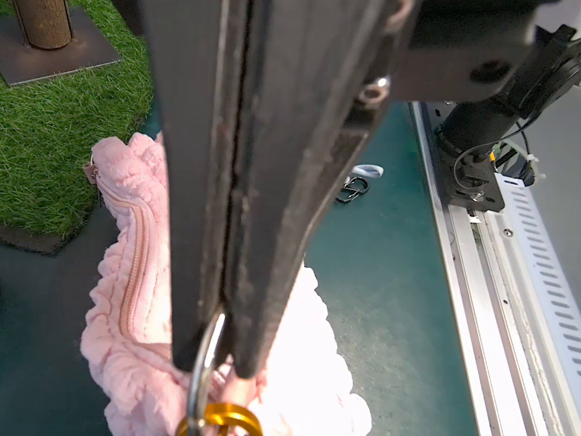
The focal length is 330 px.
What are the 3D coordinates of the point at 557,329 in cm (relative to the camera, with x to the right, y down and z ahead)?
(23.7, 9.9, 35.9)

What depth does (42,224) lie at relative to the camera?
0.789 ft

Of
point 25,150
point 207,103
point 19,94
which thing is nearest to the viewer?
point 207,103

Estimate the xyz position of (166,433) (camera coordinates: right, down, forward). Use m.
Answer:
(-0.042, 0.069, 0.100)

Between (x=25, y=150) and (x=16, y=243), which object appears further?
(x=25, y=150)

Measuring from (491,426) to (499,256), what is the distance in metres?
0.166

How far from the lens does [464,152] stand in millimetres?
435

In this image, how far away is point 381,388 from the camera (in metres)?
0.268

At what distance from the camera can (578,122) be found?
1.987 ft

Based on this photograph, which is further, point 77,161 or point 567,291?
point 567,291

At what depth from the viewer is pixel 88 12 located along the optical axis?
0.430 metres

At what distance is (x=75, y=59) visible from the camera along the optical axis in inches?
14.49

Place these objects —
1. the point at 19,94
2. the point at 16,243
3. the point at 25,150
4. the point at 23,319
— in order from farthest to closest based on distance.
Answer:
1. the point at 19,94
2. the point at 25,150
3. the point at 16,243
4. the point at 23,319

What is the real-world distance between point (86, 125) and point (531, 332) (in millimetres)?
468

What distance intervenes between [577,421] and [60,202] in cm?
46.4

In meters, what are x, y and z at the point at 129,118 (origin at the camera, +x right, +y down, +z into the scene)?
(-0.177, -0.102, 0.339)

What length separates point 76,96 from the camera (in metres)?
0.335

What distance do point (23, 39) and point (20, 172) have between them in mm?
207

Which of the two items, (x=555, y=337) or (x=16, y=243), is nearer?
(x=16, y=243)

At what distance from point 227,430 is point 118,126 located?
331 millimetres

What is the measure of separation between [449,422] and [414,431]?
32mm

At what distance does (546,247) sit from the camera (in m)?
0.422

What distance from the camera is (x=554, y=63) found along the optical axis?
1.164 ft
